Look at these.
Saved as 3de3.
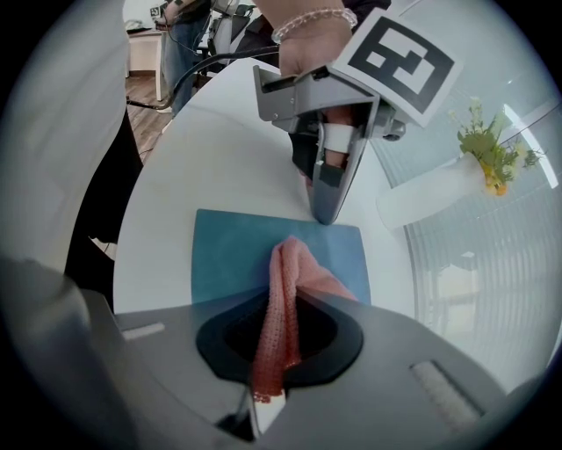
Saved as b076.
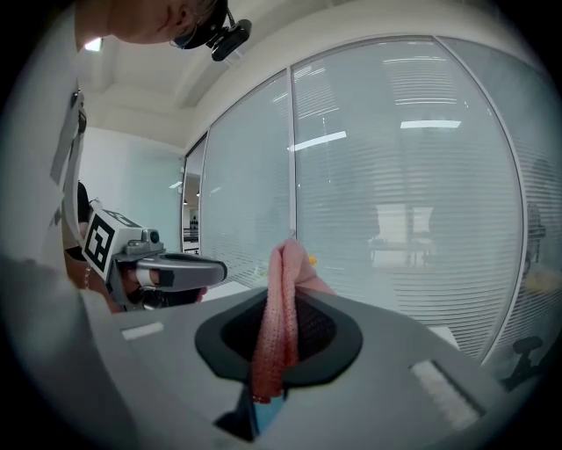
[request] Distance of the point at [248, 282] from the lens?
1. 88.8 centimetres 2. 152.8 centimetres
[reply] 1
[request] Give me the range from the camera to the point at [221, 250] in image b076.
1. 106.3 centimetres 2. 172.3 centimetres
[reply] 1
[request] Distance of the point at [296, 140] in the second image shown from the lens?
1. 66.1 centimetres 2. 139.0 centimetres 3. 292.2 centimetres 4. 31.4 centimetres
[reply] 1
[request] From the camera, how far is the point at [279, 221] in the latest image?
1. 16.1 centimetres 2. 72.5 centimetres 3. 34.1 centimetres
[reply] 2
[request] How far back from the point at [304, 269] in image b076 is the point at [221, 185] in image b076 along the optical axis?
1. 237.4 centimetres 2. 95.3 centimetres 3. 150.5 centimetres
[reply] 2
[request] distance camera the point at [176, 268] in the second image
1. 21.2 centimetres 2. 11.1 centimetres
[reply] 2
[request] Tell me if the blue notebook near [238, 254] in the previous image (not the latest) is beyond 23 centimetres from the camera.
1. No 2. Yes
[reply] 1
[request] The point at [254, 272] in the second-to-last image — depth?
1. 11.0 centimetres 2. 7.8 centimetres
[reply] 1
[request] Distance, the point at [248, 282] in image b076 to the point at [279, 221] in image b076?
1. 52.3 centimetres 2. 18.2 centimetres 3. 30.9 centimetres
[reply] 1
